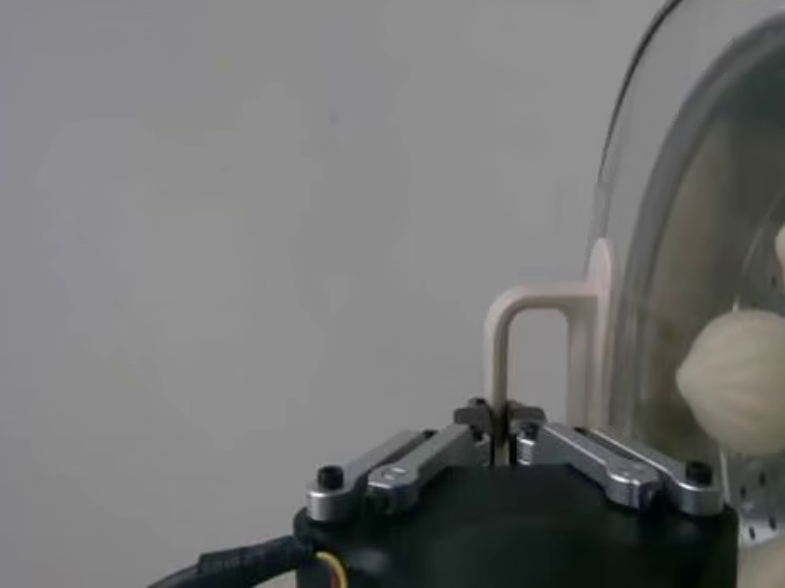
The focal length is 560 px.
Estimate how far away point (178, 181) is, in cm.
52.9
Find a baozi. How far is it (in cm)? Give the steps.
Pixel: (745, 369)
Edges: (730, 449), (757, 311)
Span in the image = sqrt((757 - 730)^2 + (449 - 311)^2) = 141 px
Actual span ≈ 7.2 cm
Distance = focal length * actual span / span in the image = 560 * 7.2 / 141 = 28.6 cm
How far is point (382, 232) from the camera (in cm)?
52.6
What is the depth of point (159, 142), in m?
0.525
